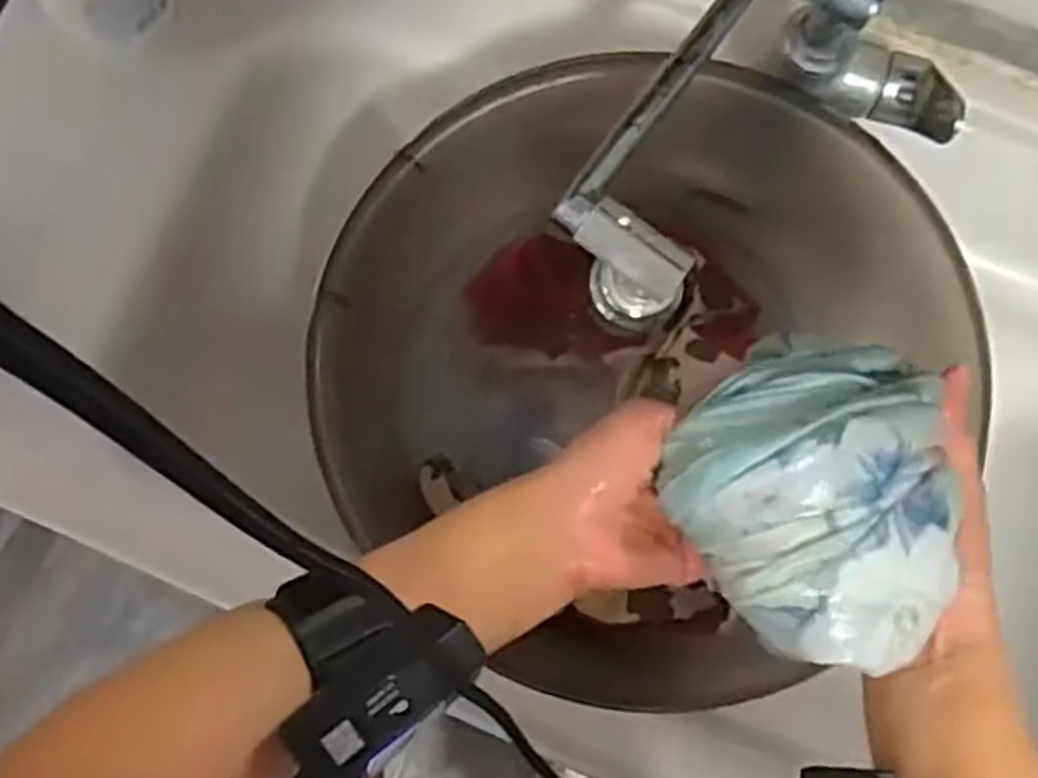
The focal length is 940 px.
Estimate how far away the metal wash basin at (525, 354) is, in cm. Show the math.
Edge pixels: (304, 380), (990, 380)
Actual size ≈ 42.5 cm
Size in the image = 990 − 304 = 686 px
Distance = focal length × actual size ÷ size in the image = 940 × 42.5 ÷ 686 = 58.2 cm
